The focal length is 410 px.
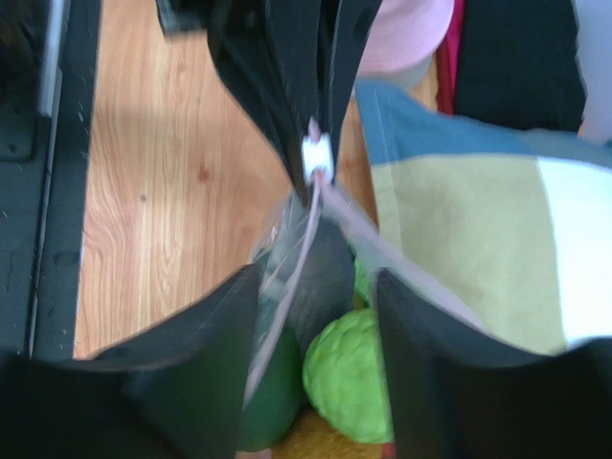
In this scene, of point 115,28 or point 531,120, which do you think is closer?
point 115,28

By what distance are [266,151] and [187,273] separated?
16.8 cm

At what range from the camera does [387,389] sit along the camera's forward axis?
0.391ft

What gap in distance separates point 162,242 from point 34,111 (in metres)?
0.182

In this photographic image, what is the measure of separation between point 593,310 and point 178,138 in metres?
0.455

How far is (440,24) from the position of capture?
504 mm

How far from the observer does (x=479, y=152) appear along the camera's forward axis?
0.410 m

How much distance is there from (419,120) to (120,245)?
333 millimetres

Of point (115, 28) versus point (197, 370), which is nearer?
point (197, 370)

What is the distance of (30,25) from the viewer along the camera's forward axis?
1.401 ft

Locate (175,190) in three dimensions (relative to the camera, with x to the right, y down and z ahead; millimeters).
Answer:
(-141, -42, 447)

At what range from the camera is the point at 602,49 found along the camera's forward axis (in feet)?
1.994

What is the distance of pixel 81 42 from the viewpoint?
1.511 feet

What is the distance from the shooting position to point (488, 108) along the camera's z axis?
1.779ft

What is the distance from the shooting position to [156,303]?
1.371ft

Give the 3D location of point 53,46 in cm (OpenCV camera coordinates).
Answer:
(-26.9, -19.5, 44.0)

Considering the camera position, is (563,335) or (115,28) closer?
(563,335)
